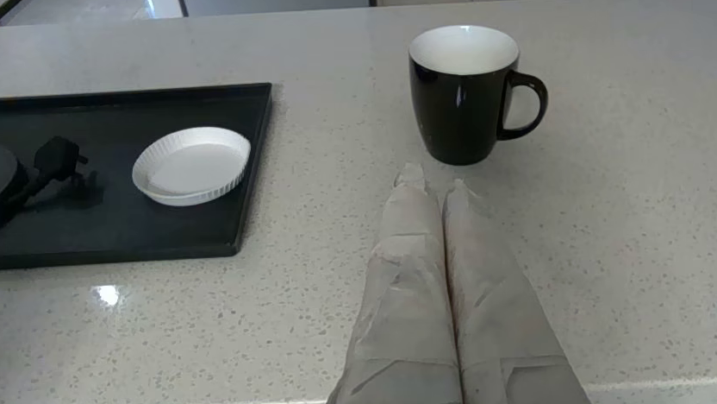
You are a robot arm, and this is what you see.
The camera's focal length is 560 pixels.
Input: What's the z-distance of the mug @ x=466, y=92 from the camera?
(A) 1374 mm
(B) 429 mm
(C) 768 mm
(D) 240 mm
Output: B
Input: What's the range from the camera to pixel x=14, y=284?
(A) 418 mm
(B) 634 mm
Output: A
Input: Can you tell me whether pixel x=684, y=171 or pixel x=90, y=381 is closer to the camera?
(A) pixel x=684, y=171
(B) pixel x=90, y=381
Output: B
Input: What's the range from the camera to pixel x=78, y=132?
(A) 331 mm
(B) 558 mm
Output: B
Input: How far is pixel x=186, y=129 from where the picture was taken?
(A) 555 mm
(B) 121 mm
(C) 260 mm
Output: A
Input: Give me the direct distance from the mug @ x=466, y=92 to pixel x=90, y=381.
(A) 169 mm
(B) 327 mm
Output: B
